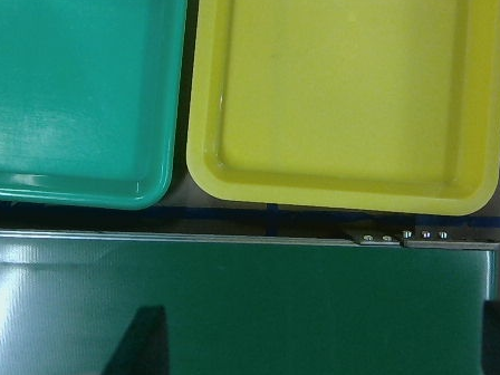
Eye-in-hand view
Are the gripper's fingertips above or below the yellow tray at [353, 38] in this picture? below
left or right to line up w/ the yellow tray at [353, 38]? right
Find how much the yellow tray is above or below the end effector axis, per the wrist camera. up by 10.2 cm
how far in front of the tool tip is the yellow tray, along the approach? 31.2 cm
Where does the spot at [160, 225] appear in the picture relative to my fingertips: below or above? above
